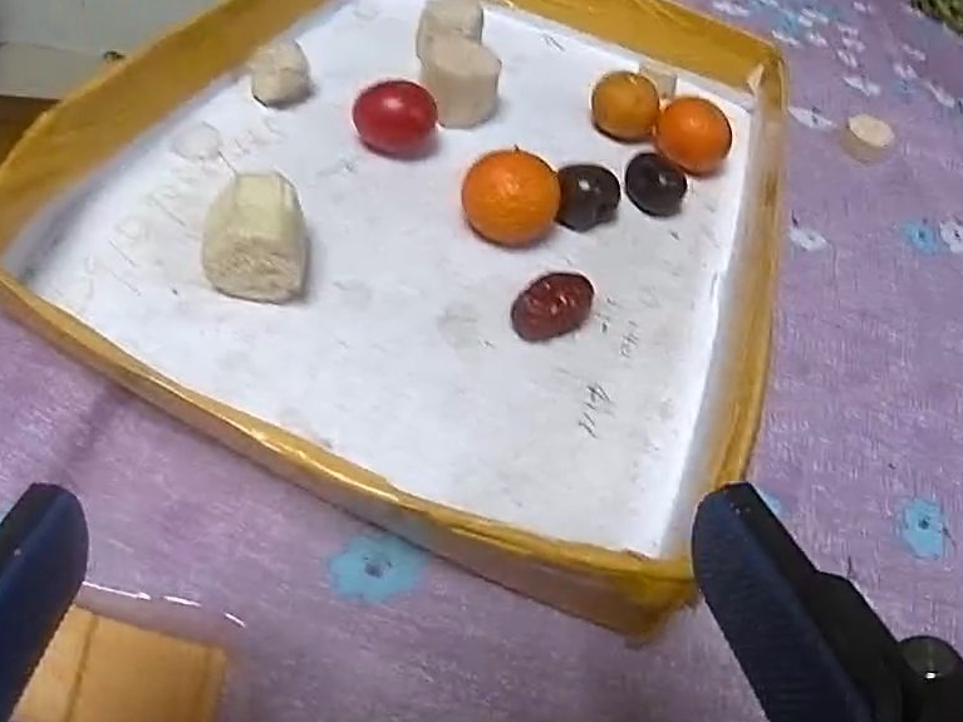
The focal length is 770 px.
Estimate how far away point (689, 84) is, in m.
0.381
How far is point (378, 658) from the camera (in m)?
0.169
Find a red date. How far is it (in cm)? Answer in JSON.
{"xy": [555, 304], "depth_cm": 23.8}
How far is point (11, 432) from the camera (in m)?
0.201
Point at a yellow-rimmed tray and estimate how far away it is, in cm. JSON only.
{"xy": [555, 468], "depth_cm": 20.8}
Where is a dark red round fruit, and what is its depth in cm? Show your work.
Position in the image: (394, 117)
Endpoints: (352, 118), (437, 118)
Apparent size = 437 − 352 = 85 px
Actual size ≈ 3.3 cm
Distance from the camera = focal length × actual size ÷ apparent size = 770 × 3.3 ÷ 85 = 29.9 cm
